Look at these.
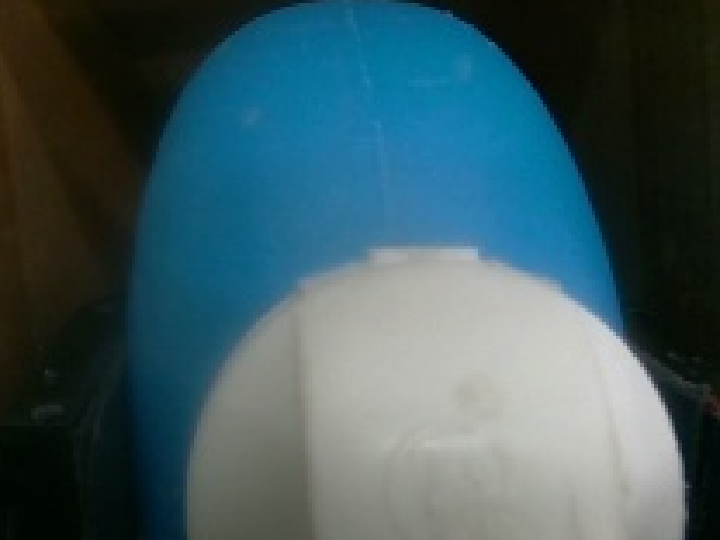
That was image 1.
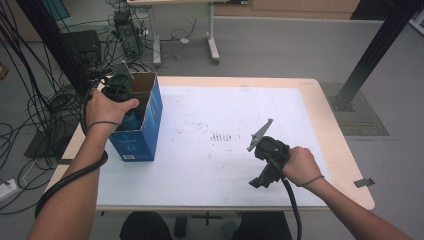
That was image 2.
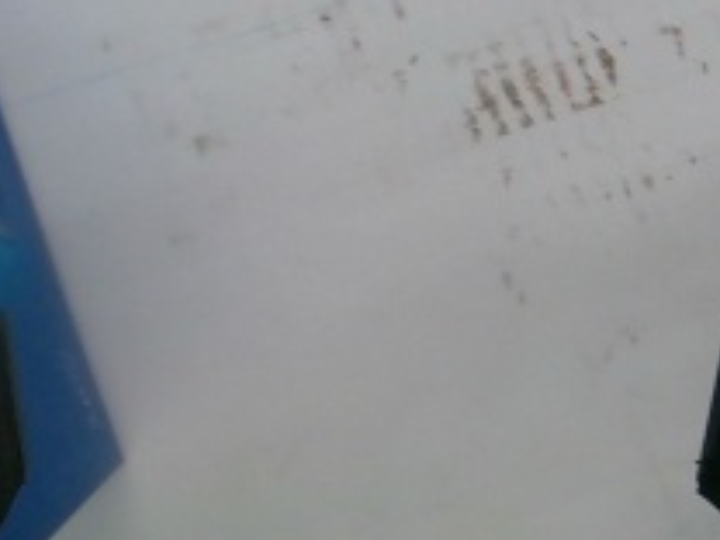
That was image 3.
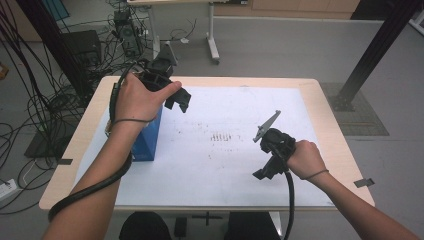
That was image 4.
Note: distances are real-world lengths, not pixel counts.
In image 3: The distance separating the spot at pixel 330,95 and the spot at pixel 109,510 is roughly 7.9 inches.
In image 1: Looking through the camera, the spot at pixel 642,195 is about 3.9 inches away.
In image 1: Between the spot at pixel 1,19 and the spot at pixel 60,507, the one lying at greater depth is the spot at pixel 1,19.
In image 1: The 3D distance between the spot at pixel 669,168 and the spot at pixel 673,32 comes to 0.7 inches.
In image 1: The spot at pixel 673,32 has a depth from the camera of 4.0 inches.
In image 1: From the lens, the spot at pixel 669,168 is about 4.1 inches away.
